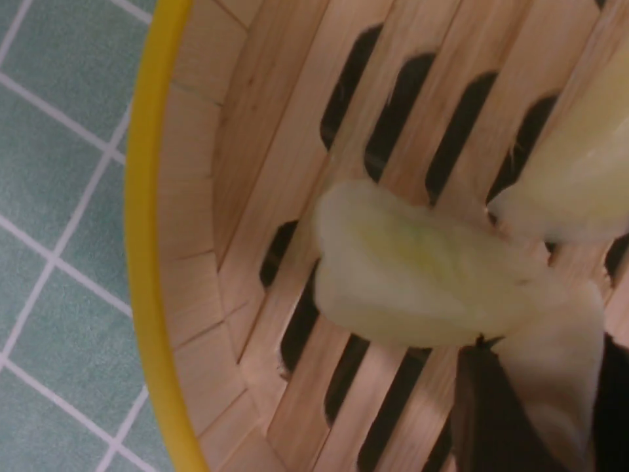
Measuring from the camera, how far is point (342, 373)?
15.3 cm

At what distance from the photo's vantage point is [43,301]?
203mm

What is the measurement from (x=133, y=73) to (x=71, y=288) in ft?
0.244

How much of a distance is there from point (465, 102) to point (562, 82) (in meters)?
0.022

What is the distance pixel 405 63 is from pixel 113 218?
107 millimetres

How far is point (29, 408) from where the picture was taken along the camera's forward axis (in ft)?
0.678

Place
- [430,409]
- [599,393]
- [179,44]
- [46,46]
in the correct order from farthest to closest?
[46,46], [430,409], [179,44], [599,393]

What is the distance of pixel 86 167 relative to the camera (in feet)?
0.643

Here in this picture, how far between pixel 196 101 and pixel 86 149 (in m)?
0.073

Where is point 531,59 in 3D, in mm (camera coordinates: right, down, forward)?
(50, -41, 141)

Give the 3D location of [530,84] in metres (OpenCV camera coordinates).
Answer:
(0.050, -0.035, 0.141)

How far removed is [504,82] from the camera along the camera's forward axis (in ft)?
0.467

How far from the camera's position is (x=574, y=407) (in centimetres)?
10.3

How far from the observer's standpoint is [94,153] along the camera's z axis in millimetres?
195

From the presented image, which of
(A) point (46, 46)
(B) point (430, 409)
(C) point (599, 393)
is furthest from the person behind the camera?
(A) point (46, 46)

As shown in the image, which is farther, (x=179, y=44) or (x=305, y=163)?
(x=305, y=163)

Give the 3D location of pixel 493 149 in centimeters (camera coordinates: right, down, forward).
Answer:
(4.3, -2.1, 14.4)

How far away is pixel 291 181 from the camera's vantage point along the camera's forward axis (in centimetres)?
15.4

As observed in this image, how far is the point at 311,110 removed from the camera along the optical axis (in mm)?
153

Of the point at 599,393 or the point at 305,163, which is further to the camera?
the point at 305,163

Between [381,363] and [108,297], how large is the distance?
0.099 meters

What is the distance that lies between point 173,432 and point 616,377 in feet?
0.294
